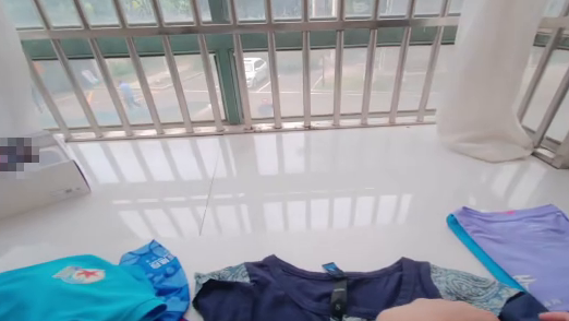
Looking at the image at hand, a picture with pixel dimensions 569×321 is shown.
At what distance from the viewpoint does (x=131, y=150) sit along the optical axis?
125.7 centimetres

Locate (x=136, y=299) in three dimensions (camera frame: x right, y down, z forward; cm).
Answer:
(-17.2, 21.2, 39.2)

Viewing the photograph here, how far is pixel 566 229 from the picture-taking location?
1.605 feet

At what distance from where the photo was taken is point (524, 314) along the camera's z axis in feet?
1.16

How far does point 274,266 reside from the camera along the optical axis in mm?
478

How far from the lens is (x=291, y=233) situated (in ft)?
5.18

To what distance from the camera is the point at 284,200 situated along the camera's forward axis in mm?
1454

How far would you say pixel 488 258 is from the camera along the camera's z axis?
1.534 ft

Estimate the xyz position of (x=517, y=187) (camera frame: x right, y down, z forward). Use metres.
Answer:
(0.723, 0.112, 1.027)

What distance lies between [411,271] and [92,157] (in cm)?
121.4

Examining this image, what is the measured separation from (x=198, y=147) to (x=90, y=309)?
3.109ft

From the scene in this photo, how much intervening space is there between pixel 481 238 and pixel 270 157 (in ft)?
2.84

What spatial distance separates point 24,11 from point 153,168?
72.0cm

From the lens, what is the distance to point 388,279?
44.7cm

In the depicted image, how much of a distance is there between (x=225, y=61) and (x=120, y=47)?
29.8cm

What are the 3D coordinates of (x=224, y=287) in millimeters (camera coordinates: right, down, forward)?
(-77, 216, 435)

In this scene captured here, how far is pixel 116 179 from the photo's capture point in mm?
1388
